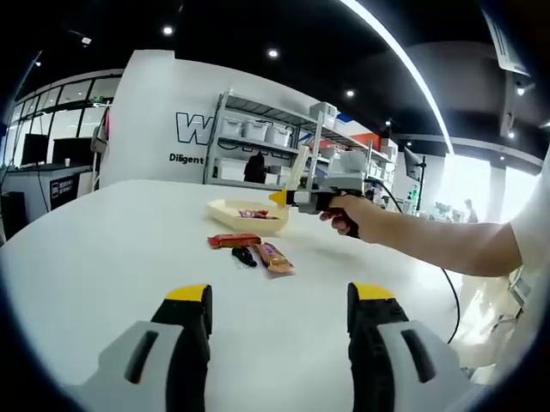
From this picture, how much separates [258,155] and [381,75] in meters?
2.580

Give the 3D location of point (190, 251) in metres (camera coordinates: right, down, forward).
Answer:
(-0.128, 0.067, 0.236)

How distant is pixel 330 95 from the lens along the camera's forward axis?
10.062 feet

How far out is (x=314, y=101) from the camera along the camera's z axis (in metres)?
3.189

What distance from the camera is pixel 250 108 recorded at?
2363mm

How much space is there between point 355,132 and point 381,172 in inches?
44.08

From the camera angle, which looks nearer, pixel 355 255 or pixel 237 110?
pixel 355 255

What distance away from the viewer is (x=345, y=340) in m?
0.120

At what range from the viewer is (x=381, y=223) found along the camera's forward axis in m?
0.251

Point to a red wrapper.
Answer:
(253, 214)

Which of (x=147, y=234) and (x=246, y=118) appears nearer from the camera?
(x=147, y=234)

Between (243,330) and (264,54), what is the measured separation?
312.8cm

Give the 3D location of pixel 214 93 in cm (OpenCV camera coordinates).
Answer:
(-97.3, -171.7, 225.1)

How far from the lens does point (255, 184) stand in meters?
2.342

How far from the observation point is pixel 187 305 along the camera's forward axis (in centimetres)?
7.7

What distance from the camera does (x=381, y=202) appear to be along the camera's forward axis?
150.2 centimetres

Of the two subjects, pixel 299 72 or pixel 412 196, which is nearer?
pixel 412 196

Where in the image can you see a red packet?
(233,240)

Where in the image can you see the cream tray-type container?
(225, 213)

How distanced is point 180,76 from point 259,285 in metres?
2.985
